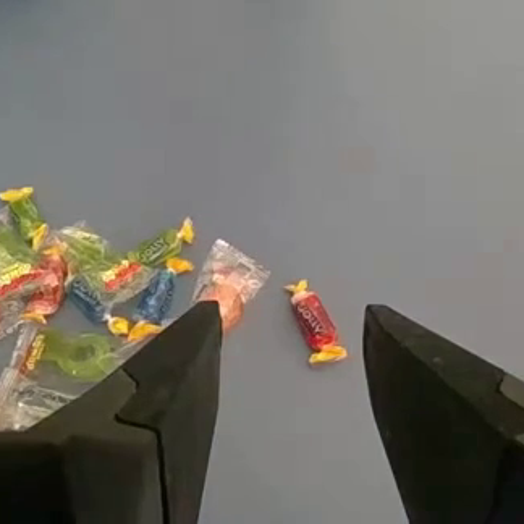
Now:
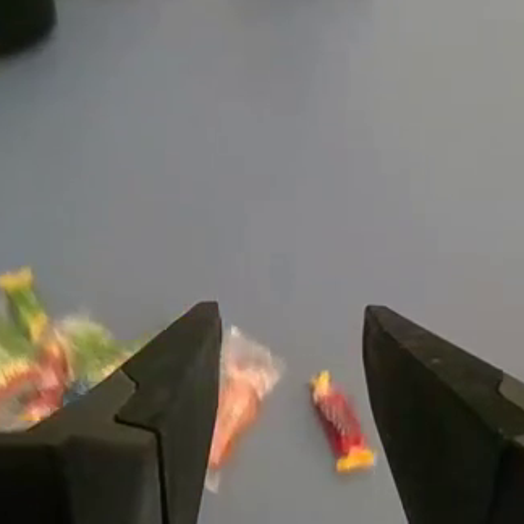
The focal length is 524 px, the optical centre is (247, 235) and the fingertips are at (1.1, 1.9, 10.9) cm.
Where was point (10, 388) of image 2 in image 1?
[15, 288]
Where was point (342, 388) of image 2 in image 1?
[318, 294]
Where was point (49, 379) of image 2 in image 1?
[50, 279]
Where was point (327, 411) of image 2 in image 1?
[304, 311]
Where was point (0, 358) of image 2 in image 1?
[5, 261]
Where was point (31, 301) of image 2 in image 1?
[32, 212]
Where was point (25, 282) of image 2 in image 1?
[26, 196]
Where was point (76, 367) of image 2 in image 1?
[75, 270]
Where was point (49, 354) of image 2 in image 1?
[50, 259]
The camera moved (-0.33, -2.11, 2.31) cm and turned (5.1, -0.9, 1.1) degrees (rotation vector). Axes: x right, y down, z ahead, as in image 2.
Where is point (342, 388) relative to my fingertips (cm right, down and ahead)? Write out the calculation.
In image 1: (318, 294)
Lens distortion: small
With the camera's turn undone = (318, 294) rotated by (-5.1, 0.9, -1.1) degrees = (329, 341)
Disparity in y = 341 − 388 = -47 px
Pixels from centre = 341 − 235 = 106 px
Depth = (focal length × move down − pixels from centre × move ahead) / disparity = (524 × (-2.11) − 106 × 2.31) / (-47) = (-1105.64 − 244.86) / (-47) = -1350.5 / (-47) = 28.7 cm
Right of the camera = (x − centre x) × depth / focal length = (342 − 247) × 28.7 / 524 = 5.2 cm
Down from the camera = (y − centre y) × depth / focal length = (388 − 235) × 28.7 / 524 = 8.4 cm
Offset = (right, down, depth) − fingertips = (5.2, 8.4, 28.7) − (1.1, 1.9, 10.9) = (4.1, 6.5, 17.8) cm
Would closing now pinch that exact spot? no
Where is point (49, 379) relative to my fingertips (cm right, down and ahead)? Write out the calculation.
In image 1: (50, 279)
Lens distortion: small
With the camera's turn undone = (50, 279) rotated by (-5.1, 0.9, -1.1) degrees = (58, 330)
Disparity in y = 330 − 379 = -49 px
Pixels from centre = 330 − 235 = 95 px
Depth = (focal length × move down − pixels from centre × move ahead) / disparity = (524 × (-2.11) − 95 × 2.31) / (-49) = (-1105.64 − 219.45) / (-49) = -1325.09 / (-49) = 27.0 cm
Right of the camera = (x − centre x) × depth / focal length = (49 − 247) × 27.0 / 524 = -10.2 cm
Down from the camera = (y − centre y) × depth / focal length = (379 − 235) × 27.0 / 524 = 7.4 cm
Offset = (right, down, depth) − fingertips = (-10.2, 7.4, 27.0) − (1.1, 1.9, 10.9) = (-11.3, 5.5, 16.1) cm
Would closing now pinch that exact spot? no
